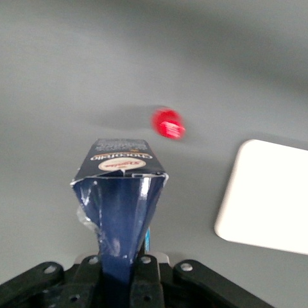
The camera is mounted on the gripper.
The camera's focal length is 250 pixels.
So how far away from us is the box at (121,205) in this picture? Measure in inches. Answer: 4.2 inches
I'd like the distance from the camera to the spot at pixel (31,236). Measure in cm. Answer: 51.0 centimeters
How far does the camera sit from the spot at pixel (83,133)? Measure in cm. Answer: 47.7 centimeters
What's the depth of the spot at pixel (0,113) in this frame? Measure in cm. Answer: 43.9 centimeters
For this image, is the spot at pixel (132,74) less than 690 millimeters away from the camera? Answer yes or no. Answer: yes
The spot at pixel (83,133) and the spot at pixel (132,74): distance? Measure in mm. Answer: 146 millimeters
